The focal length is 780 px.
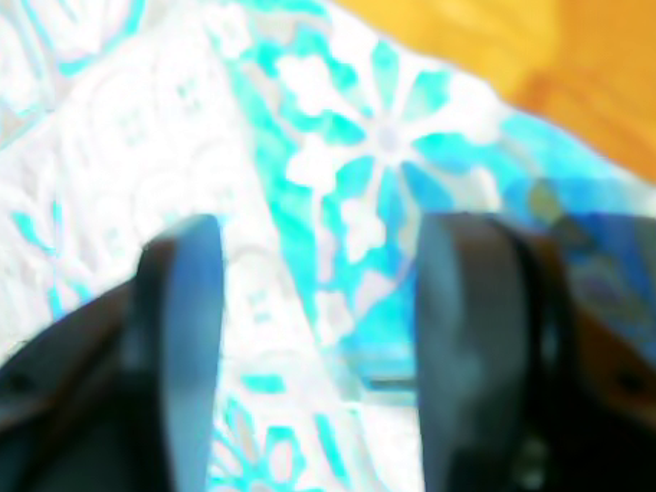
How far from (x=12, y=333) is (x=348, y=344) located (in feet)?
0.742

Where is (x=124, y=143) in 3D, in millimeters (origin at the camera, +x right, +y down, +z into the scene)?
(-61, -30, 239)

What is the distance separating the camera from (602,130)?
124 millimetres

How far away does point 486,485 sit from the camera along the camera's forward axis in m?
0.085

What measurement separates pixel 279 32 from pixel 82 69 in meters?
0.093

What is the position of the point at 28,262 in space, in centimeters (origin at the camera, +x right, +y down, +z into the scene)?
(-12.1, 0.7, 31.9)

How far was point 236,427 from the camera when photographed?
0.770 feet

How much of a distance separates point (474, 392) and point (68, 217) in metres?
0.226

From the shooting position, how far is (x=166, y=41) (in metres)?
0.209

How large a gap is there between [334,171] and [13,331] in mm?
235

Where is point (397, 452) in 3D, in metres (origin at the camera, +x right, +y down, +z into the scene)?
(0.017, 0.050, 0.183)

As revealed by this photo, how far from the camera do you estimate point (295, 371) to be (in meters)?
0.205

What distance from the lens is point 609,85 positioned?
0.121 metres

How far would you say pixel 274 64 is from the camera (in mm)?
181

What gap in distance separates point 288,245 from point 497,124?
0.070m

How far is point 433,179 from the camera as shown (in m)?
0.155

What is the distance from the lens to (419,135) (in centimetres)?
15.5
